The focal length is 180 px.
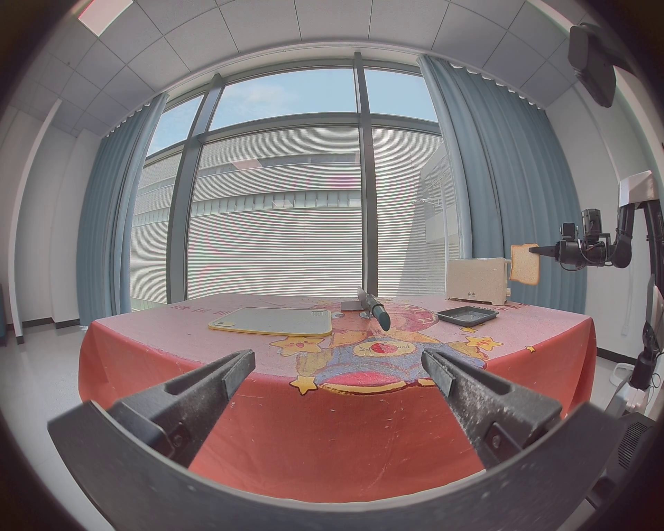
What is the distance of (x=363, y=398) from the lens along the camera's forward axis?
6.12 inches

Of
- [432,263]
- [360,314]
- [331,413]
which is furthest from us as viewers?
[432,263]

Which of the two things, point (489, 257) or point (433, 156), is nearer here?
point (489, 257)

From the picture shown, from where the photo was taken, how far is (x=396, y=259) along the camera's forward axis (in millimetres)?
1051

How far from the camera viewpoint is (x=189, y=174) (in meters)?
1.13

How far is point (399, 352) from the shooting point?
0.23m

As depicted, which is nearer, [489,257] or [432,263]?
[489,257]

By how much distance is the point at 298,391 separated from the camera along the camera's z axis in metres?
0.16

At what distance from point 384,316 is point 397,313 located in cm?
19.9

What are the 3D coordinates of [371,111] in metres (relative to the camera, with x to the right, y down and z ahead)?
(0.300, -1.148, 1.070)

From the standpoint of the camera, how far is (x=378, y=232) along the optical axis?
1.05m

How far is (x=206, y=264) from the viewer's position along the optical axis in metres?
1.15

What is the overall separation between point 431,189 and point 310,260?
925 mm

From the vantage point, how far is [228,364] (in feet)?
0.24

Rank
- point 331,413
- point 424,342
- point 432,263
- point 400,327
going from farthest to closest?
1. point 432,263
2. point 400,327
3. point 424,342
4. point 331,413

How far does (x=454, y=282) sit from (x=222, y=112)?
7.255 ft

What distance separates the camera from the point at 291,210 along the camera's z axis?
1.11m

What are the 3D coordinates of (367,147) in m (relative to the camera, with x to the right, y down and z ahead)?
(0.232, -0.766, 1.034)

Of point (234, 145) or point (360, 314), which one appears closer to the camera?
point (360, 314)

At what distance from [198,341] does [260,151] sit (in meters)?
1.38

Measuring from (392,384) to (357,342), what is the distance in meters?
0.12

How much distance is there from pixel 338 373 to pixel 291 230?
101.2 centimetres

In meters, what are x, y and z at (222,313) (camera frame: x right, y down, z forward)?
(-0.289, 0.128, 0.424)
